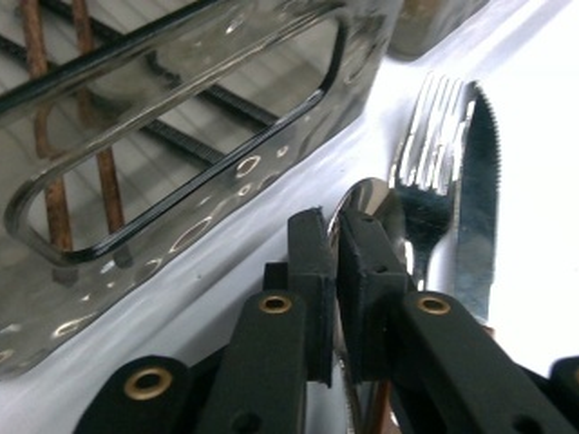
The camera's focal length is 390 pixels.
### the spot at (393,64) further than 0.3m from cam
nope

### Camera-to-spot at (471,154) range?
0.147m

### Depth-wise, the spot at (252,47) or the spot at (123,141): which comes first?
the spot at (252,47)

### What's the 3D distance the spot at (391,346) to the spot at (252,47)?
0.064m

